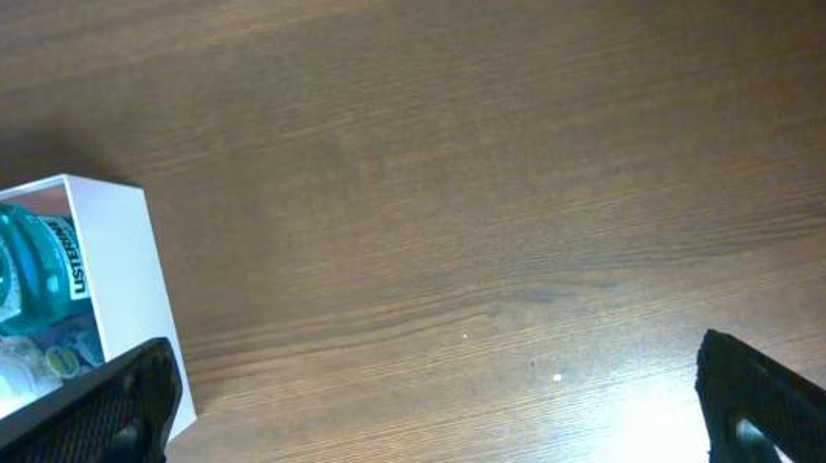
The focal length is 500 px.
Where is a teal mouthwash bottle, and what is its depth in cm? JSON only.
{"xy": [6, 268], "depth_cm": 27.8}
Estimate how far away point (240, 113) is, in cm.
41.9
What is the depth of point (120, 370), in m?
0.08
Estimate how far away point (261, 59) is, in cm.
42.5
